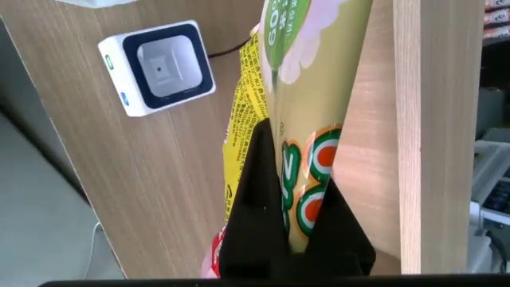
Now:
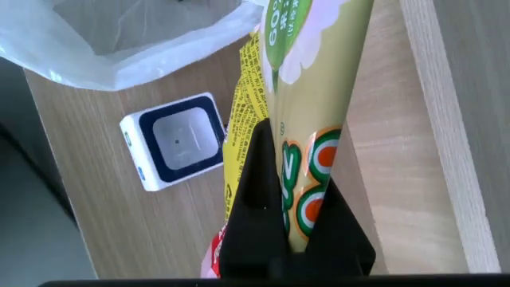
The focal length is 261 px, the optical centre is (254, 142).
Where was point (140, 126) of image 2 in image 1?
[124, 50]
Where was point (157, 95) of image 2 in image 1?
[137, 17]
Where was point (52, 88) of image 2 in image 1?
out of view
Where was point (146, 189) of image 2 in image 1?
[129, 114]
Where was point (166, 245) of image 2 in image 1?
[148, 169]
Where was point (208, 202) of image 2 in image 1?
[188, 131]
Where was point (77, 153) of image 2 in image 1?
[54, 73]
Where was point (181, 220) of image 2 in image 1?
[162, 147]
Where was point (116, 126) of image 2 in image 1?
[95, 47]
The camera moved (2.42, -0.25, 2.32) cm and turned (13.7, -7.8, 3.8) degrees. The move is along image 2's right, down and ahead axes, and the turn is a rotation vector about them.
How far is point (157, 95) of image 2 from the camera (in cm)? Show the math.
Match in image 1: (137, 17)
Lens distortion: small
Without the rotation = (137, 17) rotated by (-13.7, 7.8, -3.8) degrees = (179, 97)
Disparity in x = 179 - 157 = 22 px
Pixels from centre = 179 - 254 = -75 px
Depth = (focal length × move right - pixels from centre × move ahead) / disparity = (261 × 2.42 - (-75) × 2.32) / 22 = (631.62 - (-174)) / 22 = 805.62 / 22 = 36.6 cm
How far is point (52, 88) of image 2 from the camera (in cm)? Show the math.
Match in image 1: out of view, so can't triangulate
Depth by eye ≈ 30.4 cm
